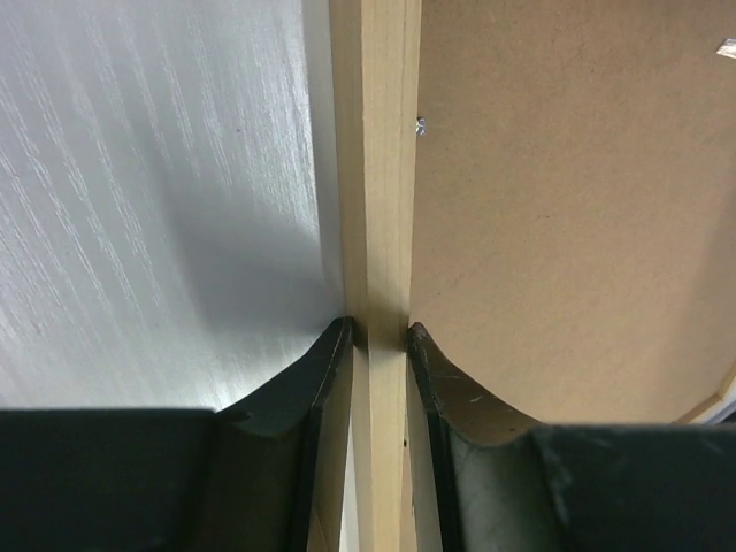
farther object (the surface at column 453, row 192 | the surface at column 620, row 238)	The surface at column 620, row 238.
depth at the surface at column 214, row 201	10.8 centimetres.
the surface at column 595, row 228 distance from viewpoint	19.3 centimetres.
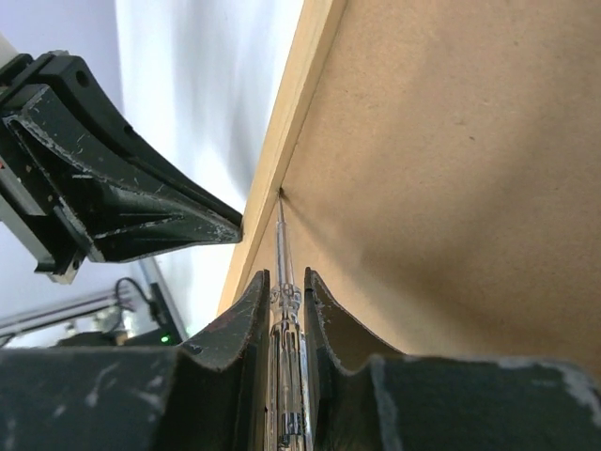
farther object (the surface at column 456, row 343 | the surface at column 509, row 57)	The surface at column 456, row 343.
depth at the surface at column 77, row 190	19.0 centimetres.
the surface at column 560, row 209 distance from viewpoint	8.4 centimetres.
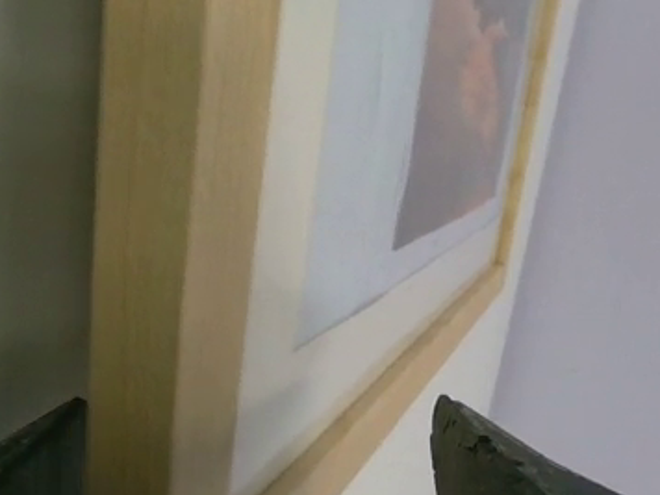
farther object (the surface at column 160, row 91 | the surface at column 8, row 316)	The surface at column 8, row 316.
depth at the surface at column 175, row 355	10.6 centimetres.
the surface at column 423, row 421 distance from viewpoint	43.6 centimetres.
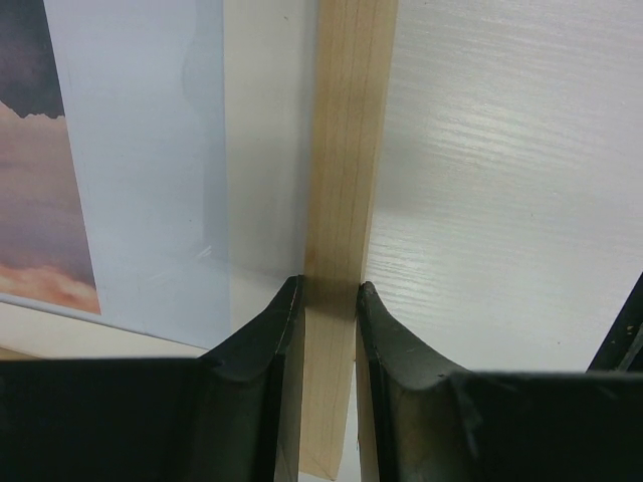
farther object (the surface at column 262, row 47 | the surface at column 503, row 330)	The surface at column 503, row 330.
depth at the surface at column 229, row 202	19.1 centimetres.
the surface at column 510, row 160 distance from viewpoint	16.6 centimetres.
